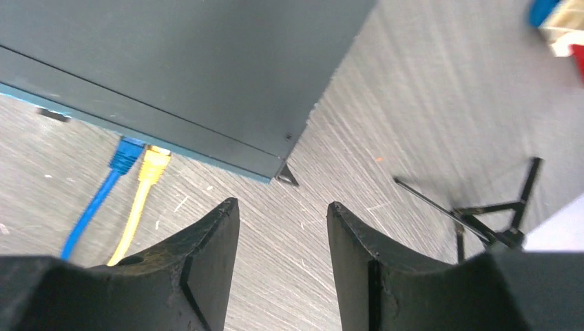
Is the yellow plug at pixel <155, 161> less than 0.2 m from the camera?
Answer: Yes
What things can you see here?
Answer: A dark grey box with a teal edge, a blue cable, a yellow cable, a thin black stand-like object, some blurry colourful items in the corner, and two black gripper fingers.
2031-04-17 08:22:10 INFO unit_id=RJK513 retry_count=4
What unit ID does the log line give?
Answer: RJK513
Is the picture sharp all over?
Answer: No, it's a bit soft, and the edges, especially the upper right, look blurry.
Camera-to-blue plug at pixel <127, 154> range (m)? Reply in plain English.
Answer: It's about 0.168 m away.
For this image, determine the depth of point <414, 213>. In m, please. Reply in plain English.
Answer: I'd estimate 0.318 m.
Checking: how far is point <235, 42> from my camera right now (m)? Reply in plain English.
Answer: Its depth is about 0.145 m.
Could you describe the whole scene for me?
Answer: Two black gripper fingers reach in from the bottom over a greyish surface with a fine grain. A dark grey box with a teal edge fills the upper left, with a blue and a yellow cable plugged into it. On the right are a thin black stand-like object and some blurry colourful items near the top corner.
